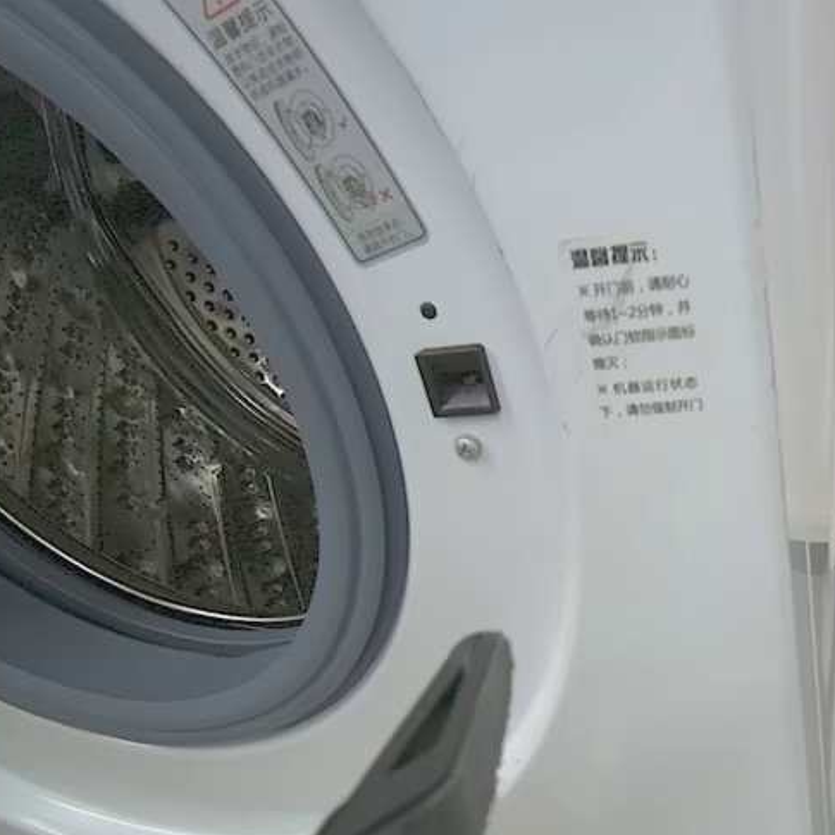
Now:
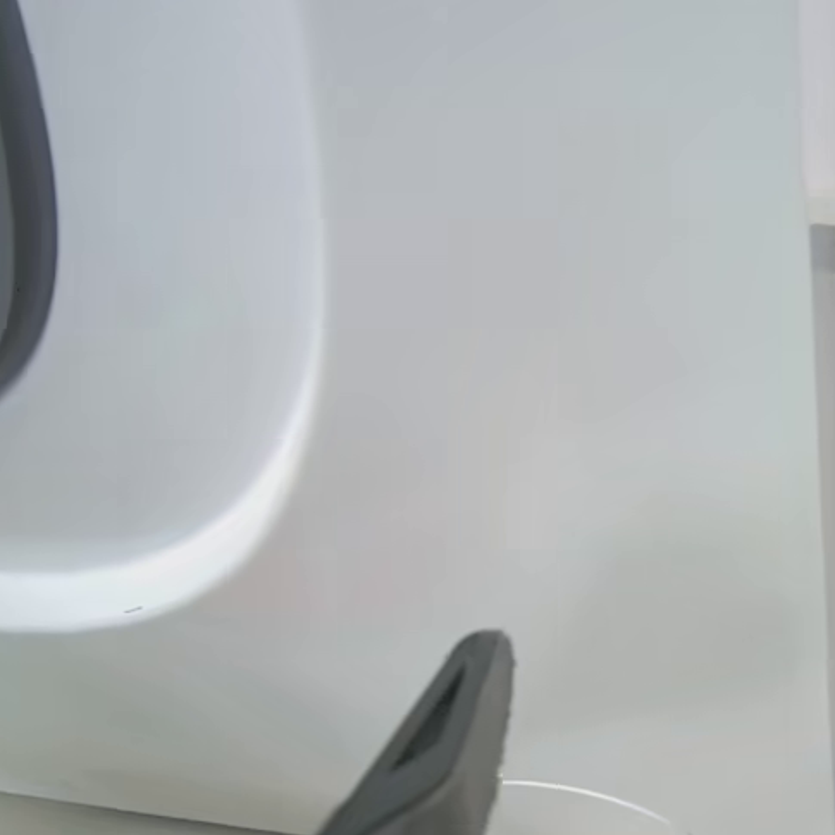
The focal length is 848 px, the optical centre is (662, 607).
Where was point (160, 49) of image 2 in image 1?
[474, 588]
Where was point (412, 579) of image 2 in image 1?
out of view
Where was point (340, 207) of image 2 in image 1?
[565, 672]
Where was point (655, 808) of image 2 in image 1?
out of view
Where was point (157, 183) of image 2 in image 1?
[448, 638]
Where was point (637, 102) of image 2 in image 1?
[720, 645]
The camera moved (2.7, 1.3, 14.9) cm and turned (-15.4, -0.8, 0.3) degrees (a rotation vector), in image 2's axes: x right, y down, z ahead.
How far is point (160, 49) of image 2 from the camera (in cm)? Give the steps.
Same point in image 1: (474, 588)
Lens distortion: too large to triangulate
Depth ~ 15.2 cm
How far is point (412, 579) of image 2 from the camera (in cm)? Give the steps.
Same point in image 1: out of view, so can't triangulate
Depth ~ 24.1 cm
